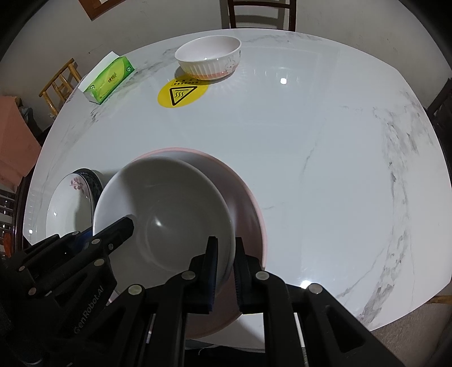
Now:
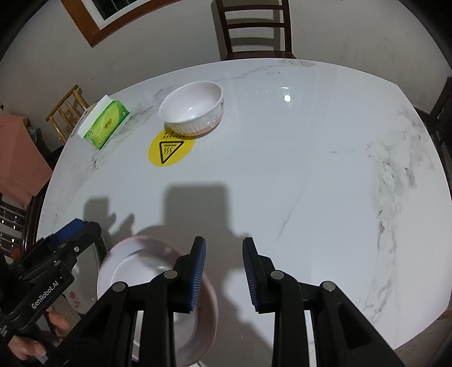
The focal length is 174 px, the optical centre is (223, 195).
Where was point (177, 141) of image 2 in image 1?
[190, 86]
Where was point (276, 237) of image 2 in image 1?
[300, 171]
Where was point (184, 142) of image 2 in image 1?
[197, 87]
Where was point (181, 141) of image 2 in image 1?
[194, 86]
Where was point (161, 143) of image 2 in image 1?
[172, 89]
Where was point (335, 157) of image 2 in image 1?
[345, 110]
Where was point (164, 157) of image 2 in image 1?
[176, 100]
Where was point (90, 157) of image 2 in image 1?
[89, 113]
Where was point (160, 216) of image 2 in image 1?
hidden
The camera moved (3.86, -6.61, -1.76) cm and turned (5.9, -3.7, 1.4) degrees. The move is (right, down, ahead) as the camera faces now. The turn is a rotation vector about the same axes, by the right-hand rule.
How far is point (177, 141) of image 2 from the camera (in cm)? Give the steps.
Same point in image 1: (190, 86)
Lens distortion: too large to triangulate
Depth: about 30.7 cm
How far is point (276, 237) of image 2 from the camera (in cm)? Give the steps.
Same point in image 1: (300, 171)
Lens distortion: too large to triangulate
Depth: about 21.1 cm
